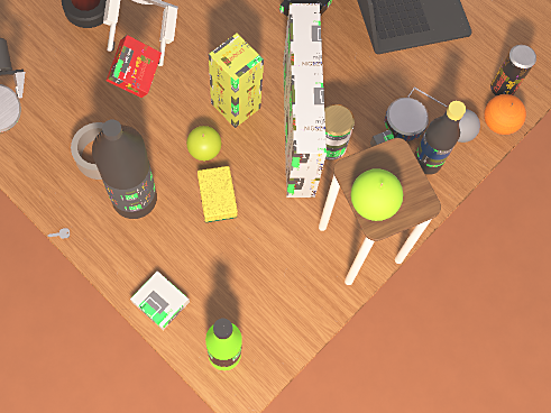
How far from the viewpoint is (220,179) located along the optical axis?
5.073 ft

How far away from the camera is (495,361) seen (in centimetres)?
211.9

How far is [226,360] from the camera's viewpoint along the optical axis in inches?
53.47

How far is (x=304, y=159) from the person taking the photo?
1.402m

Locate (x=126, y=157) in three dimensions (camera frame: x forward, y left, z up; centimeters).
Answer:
(131.4, 24.4, 8.0)

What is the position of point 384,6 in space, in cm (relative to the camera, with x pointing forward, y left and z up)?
(172.5, -23.4, 43.1)

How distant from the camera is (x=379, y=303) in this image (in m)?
2.158

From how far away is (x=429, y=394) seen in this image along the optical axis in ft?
6.832

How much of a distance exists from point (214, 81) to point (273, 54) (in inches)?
8.24

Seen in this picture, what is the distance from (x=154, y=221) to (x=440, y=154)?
558 mm

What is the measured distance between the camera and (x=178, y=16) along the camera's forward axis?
170.8 cm

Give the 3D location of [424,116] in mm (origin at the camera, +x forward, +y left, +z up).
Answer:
(1613, -299, 181)

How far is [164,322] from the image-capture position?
4.769 feet

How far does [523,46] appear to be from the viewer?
156.5cm
